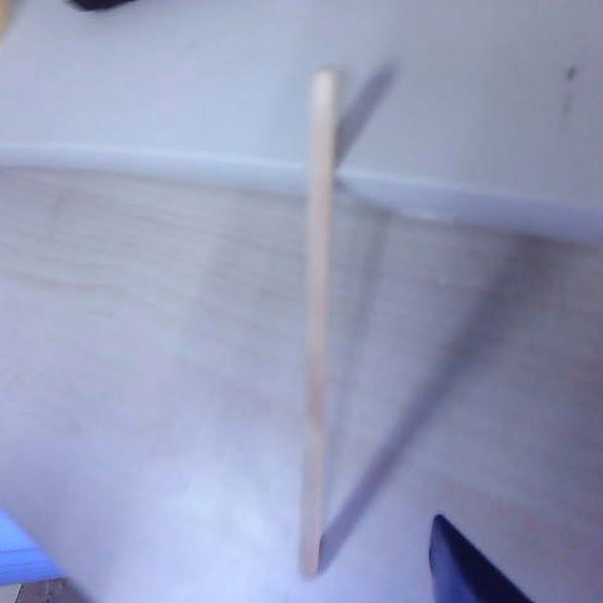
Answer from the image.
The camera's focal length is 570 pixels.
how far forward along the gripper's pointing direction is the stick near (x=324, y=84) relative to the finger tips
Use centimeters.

Looks like 9.5 centimeters.

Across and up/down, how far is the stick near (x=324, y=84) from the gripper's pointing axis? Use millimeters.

It's 23 millimeters right and 51 millimeters up in the gripper's frame.

